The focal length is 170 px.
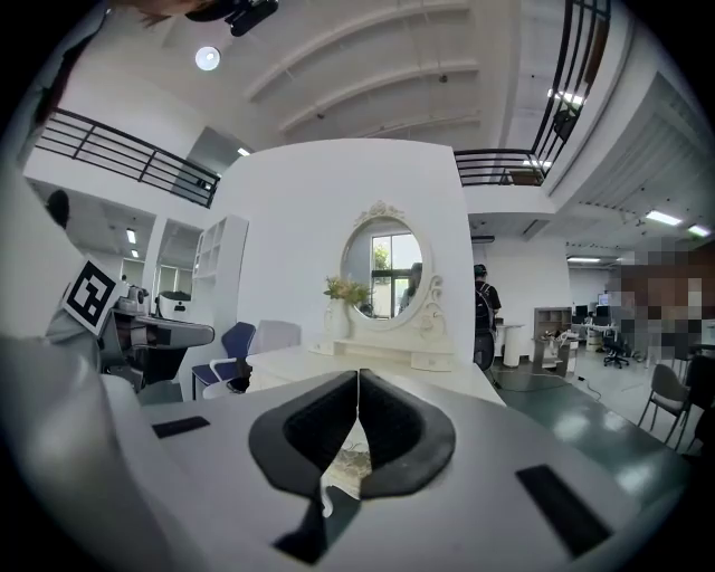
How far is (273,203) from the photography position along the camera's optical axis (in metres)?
1.391

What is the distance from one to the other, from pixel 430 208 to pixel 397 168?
36.4cm

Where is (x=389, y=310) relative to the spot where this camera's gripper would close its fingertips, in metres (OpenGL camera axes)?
(0.168, -0.055, -0.741)

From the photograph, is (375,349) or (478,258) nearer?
(375,349)

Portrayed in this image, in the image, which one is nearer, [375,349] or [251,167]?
[375,349]

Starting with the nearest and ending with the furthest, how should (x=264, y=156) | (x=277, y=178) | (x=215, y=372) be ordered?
1. (x=215, y=372)
2. (x=277, y=178)
3. (x=264, y=156)

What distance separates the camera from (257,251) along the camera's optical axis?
1.412m

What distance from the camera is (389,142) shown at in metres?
0.947

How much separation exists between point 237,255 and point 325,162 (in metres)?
1.223

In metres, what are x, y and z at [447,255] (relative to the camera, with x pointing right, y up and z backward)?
(0.426, 0.160, -0.739)

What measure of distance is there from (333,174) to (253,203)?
110.5cm

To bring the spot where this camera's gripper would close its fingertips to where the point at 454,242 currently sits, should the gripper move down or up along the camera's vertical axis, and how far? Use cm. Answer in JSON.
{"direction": "up", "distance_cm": 27.4}

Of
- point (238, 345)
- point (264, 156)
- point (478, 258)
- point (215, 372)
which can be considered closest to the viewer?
point (215, 372)

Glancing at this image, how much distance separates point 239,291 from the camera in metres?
1.486

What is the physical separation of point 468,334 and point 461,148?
5502 mm

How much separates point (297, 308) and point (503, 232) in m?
3.601

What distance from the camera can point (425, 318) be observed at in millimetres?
738

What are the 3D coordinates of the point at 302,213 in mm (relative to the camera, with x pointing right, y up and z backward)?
(-419, 567, -1180)

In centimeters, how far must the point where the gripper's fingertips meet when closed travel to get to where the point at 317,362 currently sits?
67.4

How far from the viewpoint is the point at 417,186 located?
82.9cm

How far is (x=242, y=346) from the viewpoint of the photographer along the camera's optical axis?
3.895 feet

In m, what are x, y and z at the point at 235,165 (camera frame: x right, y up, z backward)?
(-2.156, 2.169, -2.186)

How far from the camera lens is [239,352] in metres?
1.160

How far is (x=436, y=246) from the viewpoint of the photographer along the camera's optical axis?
2.502 ft

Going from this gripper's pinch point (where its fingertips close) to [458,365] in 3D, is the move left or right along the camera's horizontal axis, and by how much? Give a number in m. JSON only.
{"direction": "right", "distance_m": 0.446}

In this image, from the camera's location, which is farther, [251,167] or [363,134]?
[363,134]

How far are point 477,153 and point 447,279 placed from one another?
2.946 metres
